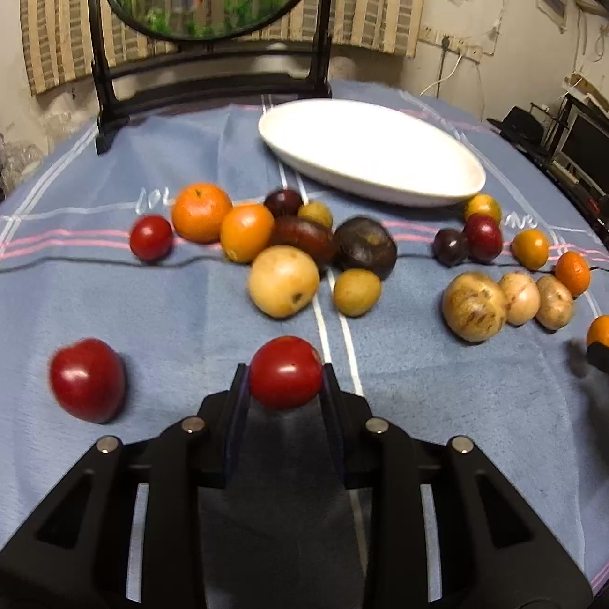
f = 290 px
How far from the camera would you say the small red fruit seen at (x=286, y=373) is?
0.103 meters
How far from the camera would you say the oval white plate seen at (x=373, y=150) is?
0.295 meters
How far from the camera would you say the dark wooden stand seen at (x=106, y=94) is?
0.293 meters
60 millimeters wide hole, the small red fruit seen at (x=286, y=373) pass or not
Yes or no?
yes
